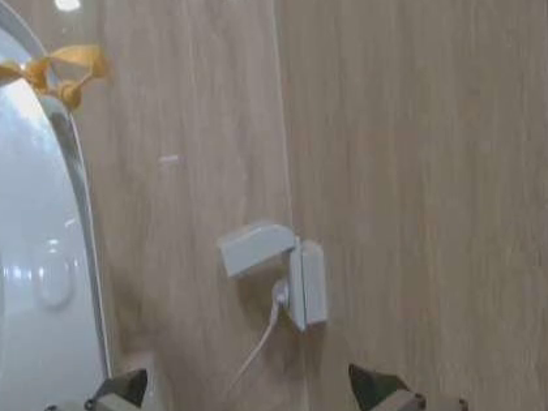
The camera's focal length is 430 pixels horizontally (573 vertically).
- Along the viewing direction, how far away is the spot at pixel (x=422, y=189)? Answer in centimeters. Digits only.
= 39.2
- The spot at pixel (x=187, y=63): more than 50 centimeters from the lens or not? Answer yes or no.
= Yes.
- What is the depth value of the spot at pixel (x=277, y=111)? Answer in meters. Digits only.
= 0.784
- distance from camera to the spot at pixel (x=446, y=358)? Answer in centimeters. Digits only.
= 36.7
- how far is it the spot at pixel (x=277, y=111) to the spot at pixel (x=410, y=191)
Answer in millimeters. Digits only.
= 409
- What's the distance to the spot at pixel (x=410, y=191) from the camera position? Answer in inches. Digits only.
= 16.2
